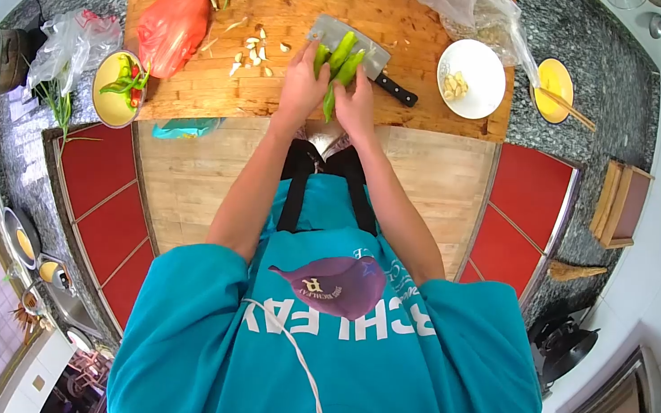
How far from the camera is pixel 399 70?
0.520m

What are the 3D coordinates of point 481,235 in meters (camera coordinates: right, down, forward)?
(0.867, 0.169, 1.399)

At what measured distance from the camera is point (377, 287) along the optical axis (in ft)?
0.964

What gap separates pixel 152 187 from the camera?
1.381 metres

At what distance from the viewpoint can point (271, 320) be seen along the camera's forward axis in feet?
0.815

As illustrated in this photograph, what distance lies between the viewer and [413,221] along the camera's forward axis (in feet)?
1.322

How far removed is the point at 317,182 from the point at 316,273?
0.248 meters

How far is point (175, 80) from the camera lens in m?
0.510

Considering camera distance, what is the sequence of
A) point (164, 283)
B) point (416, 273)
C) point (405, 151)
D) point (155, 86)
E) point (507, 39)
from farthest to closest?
point (405, 151)
point (155, 86)
point (507, 39)
point (416, 273)
point (164, 283)

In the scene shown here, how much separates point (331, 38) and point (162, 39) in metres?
0.346

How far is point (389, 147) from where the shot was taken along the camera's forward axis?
1.357m

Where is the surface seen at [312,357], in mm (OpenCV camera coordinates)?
(-15, 132, 213)

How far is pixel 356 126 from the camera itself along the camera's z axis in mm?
417

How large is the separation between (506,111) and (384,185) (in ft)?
1.432

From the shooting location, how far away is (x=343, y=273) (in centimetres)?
33.1

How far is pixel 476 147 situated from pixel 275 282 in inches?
53.21

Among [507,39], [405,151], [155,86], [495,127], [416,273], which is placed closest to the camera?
[416,273]

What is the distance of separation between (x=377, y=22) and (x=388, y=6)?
0.162 ft

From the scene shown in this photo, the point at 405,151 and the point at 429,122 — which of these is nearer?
the point at 429,122

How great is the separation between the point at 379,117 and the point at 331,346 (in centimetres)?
47.2

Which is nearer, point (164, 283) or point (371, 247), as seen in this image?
point (164, 283)

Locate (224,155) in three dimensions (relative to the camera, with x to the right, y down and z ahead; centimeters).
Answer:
(-57.5, -27.6, 139.1)
